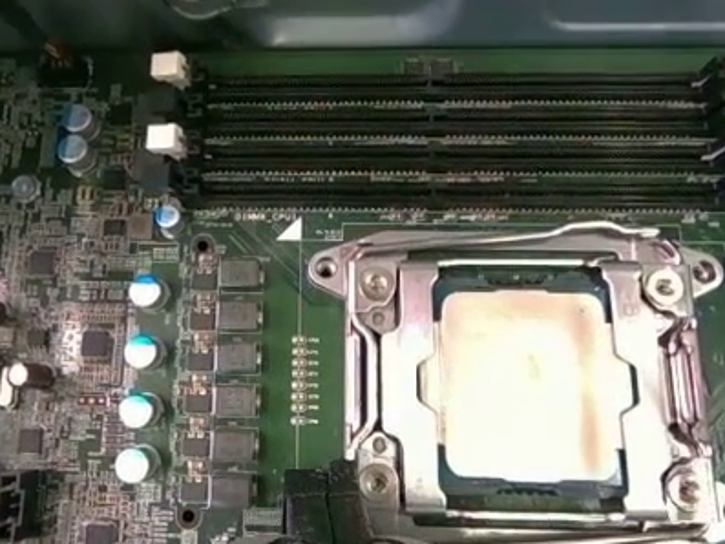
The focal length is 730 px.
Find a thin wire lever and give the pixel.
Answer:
(504,240)

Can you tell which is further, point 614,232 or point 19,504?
point 614,232

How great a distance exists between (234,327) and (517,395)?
68mm

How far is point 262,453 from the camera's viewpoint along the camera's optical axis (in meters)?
0.176

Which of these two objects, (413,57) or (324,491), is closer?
(324,491)

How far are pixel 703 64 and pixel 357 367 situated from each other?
123 mm

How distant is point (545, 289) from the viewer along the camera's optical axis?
181 millimetres

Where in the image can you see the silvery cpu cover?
[656, 324]

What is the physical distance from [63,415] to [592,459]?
0.411ft

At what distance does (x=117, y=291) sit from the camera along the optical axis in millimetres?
182

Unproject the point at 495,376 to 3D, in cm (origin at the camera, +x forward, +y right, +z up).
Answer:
(17.5, 3.0, -2.4)

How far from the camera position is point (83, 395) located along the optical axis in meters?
0.177

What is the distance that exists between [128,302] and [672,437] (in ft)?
0.438

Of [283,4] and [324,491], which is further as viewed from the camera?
[283,4]

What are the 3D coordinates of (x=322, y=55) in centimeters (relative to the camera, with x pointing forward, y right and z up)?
(19.6, -1.1, 6.0)

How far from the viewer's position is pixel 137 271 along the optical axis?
183 millimetres

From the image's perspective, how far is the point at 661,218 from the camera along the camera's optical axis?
19.2 cm

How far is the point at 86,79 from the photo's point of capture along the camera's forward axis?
0.632 ft

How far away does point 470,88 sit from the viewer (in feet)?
0.639
